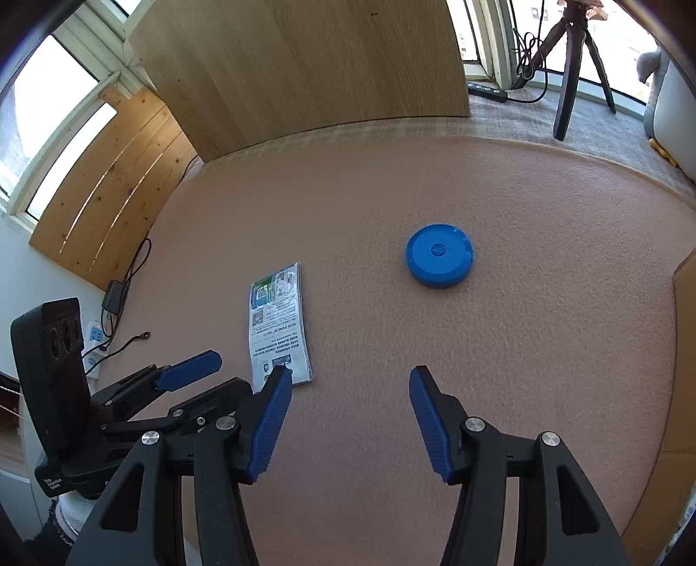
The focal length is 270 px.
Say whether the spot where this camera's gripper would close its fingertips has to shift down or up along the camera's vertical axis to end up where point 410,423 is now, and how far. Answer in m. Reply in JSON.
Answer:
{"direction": "down", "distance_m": 0.041}

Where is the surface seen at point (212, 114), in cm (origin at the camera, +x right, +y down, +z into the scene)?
(-25.6, -35.0, 36.1)

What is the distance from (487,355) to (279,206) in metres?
0.264

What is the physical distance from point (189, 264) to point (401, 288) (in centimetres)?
30.2

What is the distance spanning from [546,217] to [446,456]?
204 mm

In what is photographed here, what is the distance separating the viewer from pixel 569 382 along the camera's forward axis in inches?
4.85

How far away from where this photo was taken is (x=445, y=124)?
0.253 metres

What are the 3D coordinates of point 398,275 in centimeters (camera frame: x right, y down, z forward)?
(3.7, -2.0, 20.1)

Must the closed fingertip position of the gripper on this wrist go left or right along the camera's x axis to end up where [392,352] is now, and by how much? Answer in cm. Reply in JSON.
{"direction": "right", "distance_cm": 2.8}

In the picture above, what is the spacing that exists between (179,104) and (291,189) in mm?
381

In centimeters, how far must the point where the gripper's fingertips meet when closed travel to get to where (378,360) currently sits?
5.6

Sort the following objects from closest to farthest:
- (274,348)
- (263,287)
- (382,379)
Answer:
(382,379)
(274,348)
(263,287)

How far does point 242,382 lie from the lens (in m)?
0.149

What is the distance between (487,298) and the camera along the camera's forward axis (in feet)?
0.550

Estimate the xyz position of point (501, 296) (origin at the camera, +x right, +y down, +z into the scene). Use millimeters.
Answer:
(104, -4, 164)

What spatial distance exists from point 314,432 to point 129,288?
501 millimetres

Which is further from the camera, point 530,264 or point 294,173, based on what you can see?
point 294,173

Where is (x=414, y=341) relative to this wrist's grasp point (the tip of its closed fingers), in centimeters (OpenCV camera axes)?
(4.3, -1.0, 4.8)

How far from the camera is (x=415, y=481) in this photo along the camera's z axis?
0.140 metres

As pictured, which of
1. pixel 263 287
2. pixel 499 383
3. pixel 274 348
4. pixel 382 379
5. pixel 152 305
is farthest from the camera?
pixel 152 305

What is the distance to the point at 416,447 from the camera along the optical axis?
0.489 ft

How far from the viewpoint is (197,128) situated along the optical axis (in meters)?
0.398

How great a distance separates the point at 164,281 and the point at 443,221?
39.4 cm

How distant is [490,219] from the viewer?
188mm

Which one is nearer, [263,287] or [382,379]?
[382,379]

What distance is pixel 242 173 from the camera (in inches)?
14.80
